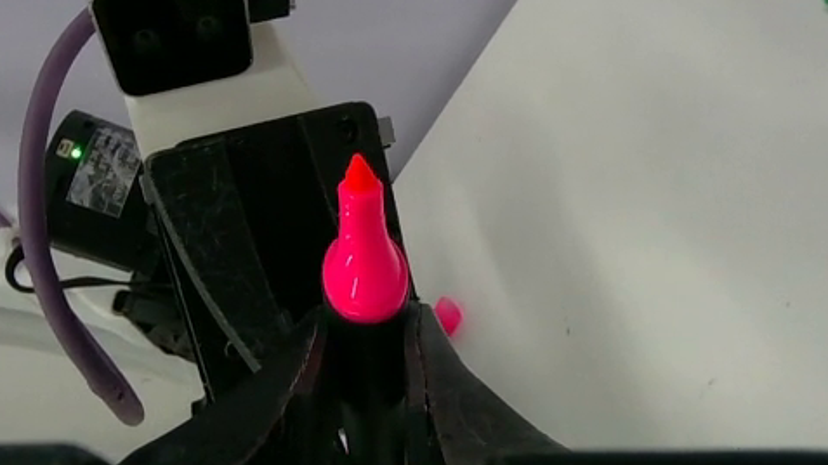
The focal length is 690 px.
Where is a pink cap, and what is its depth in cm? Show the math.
Pixel: (365, 273)
Edges: (366, 163), (366, 321)
Size in pixels = 321 − 163 = 158 px
True size ≈ 2.9 cm
Distance = focal length × true size / size in pixels = 690 × 2.9 / 158 = 12.7 cm
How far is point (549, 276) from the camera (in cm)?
44.5
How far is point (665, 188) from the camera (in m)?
0.38
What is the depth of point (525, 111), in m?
0.55
